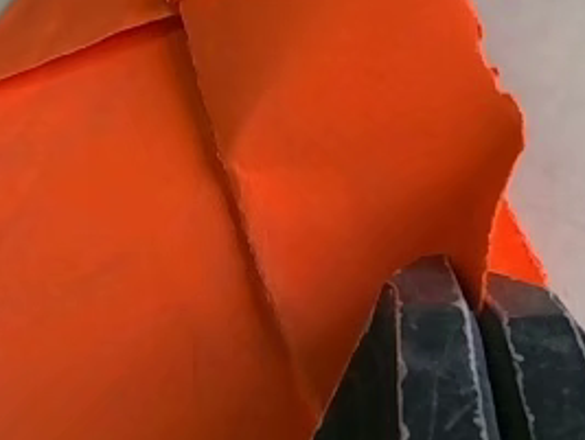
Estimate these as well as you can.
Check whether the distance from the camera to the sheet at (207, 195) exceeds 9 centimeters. Yes
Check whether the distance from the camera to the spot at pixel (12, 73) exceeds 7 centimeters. Yes
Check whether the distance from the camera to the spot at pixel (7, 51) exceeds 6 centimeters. Yes
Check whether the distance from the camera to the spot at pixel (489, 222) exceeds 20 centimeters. No
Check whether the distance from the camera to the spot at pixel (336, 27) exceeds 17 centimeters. No
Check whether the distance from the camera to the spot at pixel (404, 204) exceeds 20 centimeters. No
